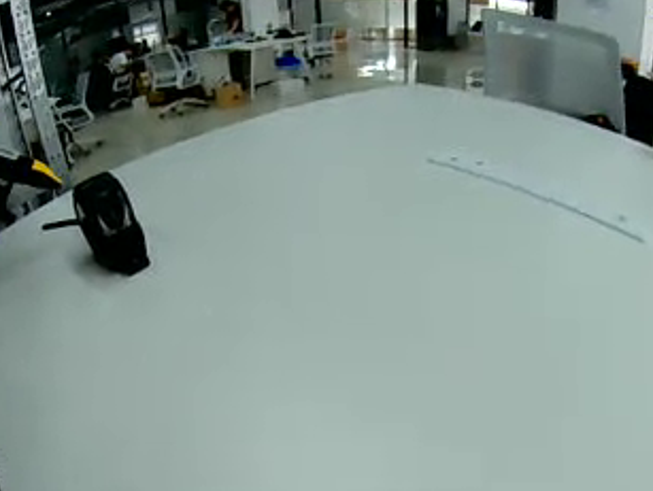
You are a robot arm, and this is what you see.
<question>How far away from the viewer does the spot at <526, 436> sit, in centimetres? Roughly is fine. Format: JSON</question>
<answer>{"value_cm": 20}</answer>
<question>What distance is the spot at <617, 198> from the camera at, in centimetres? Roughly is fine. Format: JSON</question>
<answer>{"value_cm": 47}</answer>
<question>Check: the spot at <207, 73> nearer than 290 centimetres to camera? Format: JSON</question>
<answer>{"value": false}</answer>
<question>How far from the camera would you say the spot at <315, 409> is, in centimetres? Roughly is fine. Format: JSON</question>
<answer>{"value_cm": 23}</answer>
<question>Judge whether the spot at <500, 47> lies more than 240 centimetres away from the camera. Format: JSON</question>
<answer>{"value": false}</answer>
